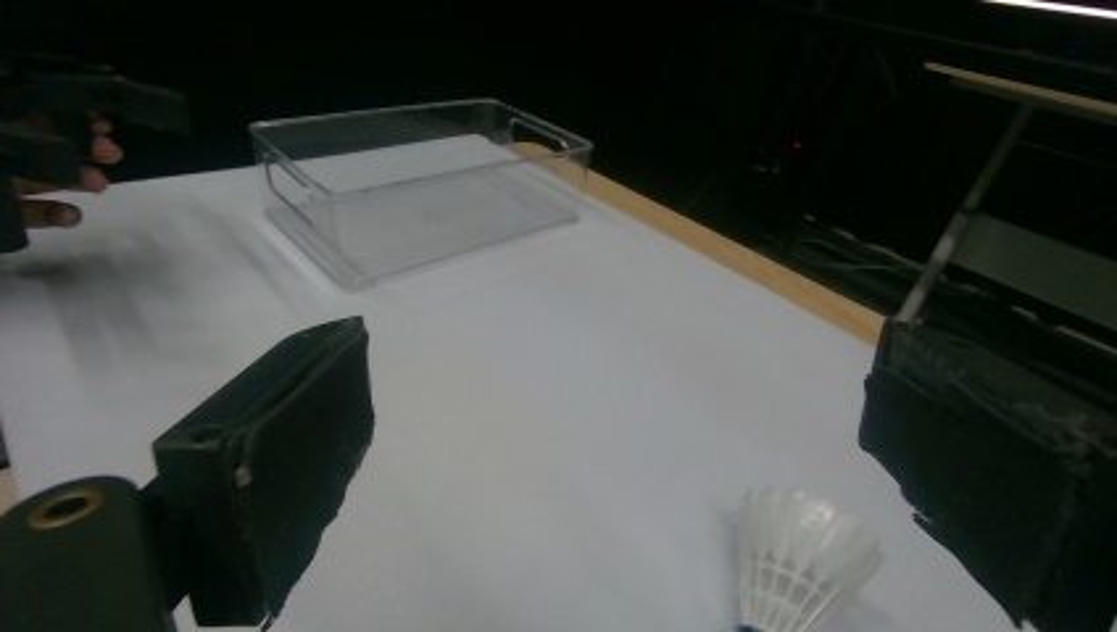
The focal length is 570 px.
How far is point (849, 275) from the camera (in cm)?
193.1
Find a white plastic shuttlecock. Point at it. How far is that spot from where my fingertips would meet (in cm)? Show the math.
Where the fingertips would meet: pixel (602, 349), depth: about 11.2 cm
White plastic shuttlecock: pixel (807, 551), depth: about 23.7 cm
Ahead = object depth - fingertip depth = 23.7 - 11.2 = 12.5 cm
Right of the fingertips: about 9.5 cm
Down from the fingertips: about 9.2 cm
Total distance = sqrt(ahead^2 + right^2 + down^2) = sqrt(12.5^2 + 9.5^2 + 9.2^2) = 18.2 cm
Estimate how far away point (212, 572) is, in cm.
6.2
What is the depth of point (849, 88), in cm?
162.8
